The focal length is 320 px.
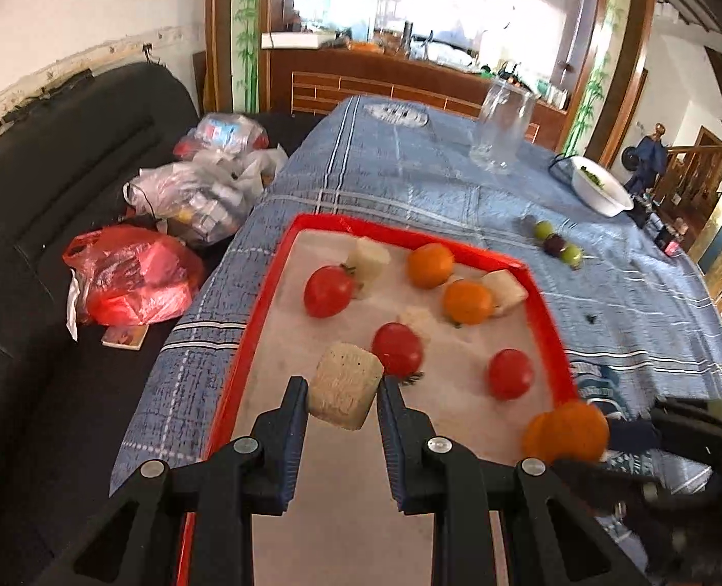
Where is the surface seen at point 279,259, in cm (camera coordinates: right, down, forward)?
(-5.3, -2.2, 19.9)

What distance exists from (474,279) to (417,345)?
0.366ft

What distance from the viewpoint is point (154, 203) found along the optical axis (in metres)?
0.602

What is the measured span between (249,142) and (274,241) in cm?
73.3

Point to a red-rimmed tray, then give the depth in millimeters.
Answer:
(265, 296), 178 millimeters

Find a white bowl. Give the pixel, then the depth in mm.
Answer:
[600, 186], 438 mm

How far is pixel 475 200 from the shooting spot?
328mm

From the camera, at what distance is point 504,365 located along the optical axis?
17.6 cm

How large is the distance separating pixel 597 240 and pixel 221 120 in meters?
0.942

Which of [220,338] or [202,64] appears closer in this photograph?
[220,338]

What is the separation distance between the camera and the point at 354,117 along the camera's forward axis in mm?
488

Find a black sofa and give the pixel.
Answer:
[25, 214]

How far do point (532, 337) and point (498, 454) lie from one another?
102 mm

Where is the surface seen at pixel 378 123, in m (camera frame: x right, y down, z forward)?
(0.033, -0.290, 0.484)

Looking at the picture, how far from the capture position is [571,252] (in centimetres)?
30.7

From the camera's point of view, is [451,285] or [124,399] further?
[124,399]

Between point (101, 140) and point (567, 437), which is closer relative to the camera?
point (567, 437)

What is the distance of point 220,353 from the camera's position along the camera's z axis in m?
0.173

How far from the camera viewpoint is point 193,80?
1120mm

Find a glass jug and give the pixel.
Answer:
(503,122)

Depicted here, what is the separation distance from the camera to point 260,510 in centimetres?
6.2
